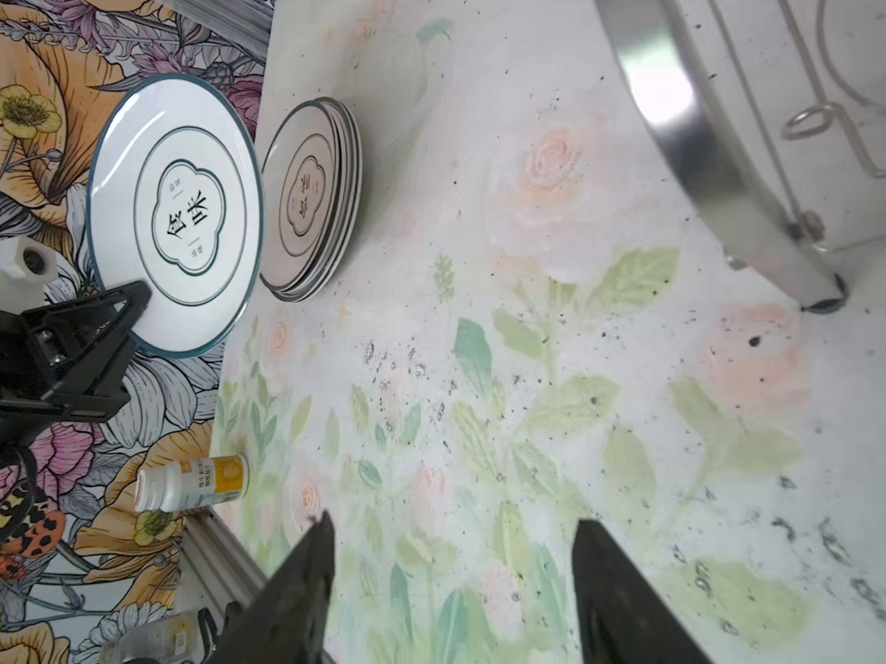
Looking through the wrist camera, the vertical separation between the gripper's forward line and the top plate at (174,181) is 1.3 centimeters up.
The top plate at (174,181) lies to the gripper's left.
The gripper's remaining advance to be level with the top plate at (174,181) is 25.7 centimeters.
